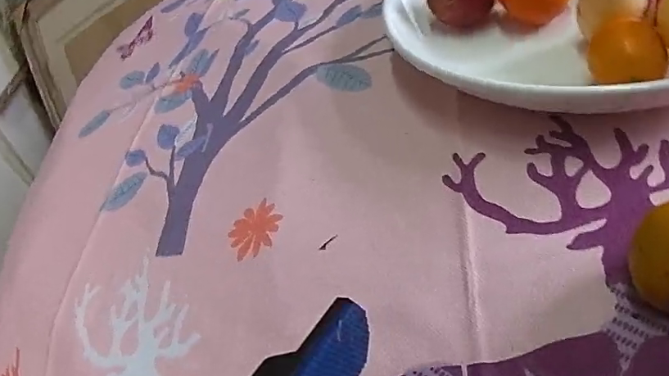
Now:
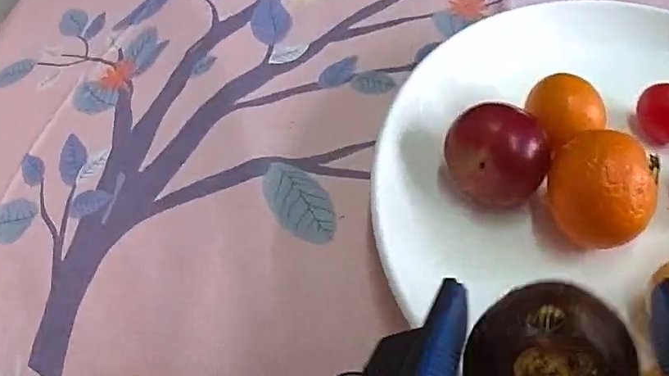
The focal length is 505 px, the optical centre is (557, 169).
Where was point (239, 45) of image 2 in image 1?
[272, 29]
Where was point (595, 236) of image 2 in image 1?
[539, 9]
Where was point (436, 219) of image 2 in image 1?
[433, 42]
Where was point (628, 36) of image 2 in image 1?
out of view
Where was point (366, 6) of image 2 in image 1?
out of view
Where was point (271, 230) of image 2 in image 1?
[328, 97]
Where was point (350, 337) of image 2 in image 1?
[394, 123]
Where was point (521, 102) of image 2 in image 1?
out of view
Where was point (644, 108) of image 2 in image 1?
out of view
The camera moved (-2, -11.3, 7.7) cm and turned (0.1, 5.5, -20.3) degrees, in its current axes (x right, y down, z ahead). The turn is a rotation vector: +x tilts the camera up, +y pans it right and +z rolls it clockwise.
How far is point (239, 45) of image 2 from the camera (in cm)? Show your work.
In image 1: (272, 29)
Lens distortion: too large to triangulate
Depth ~ 24.0 cm
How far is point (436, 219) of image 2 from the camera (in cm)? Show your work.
In image 1: (433, 42)
Lens distortion: small
Corrected for the turn = (433, 42) rotated by (-0.1, -5.5, 20.3) degrees = (435, -5)
Parallax in y = -5 - 219 = -224 px
Pixels from centre = -5 - 169 = -174 px
Depth = (focal length * move down - pixels from centre * move ahead) / parallax = (505 * (-11.3) - (-174) * 7.7) / (-224) = (-5706.5 - (-1339.8)) / (-224) = -4366.7 / (-224) = 19.5 cm
